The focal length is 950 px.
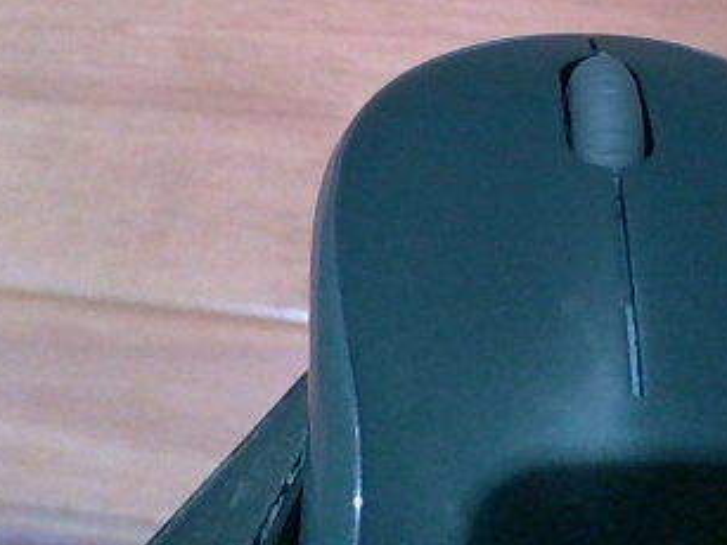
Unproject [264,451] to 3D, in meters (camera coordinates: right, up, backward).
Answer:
(-0.008, -0.015, -0.085)

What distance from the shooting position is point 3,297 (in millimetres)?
196

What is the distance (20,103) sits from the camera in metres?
0.223

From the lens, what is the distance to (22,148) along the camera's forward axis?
0.708 ft

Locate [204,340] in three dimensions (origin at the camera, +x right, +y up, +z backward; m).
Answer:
(-0.029, -0.012, -0.187)

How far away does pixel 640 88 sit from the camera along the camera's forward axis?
0.090 m

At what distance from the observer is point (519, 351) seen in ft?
0.246

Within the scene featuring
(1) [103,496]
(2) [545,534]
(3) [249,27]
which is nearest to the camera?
(2) [545,534]

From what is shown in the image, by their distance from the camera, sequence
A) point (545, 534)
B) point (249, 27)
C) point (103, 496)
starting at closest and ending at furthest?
point (545, 534) < point (103, 496) < point (249, 27)

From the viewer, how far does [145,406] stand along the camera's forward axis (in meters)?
0.181

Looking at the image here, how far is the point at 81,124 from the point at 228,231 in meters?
0.046

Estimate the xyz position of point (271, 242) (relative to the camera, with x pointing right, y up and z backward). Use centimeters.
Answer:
(-1.8, 0.6, -19.7)

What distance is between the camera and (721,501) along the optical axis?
0.068m

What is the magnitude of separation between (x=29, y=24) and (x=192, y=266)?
86mm

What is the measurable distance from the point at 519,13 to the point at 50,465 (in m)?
0.141

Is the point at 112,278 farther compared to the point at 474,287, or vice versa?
the point at 112,278

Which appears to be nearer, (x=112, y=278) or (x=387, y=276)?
(x=387, y=276)

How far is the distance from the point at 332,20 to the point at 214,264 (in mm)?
72

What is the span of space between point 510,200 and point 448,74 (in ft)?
0.067

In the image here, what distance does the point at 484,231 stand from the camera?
0.082 metres

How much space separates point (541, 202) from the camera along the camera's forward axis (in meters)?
0.082

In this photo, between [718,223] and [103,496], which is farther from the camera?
[103,496]
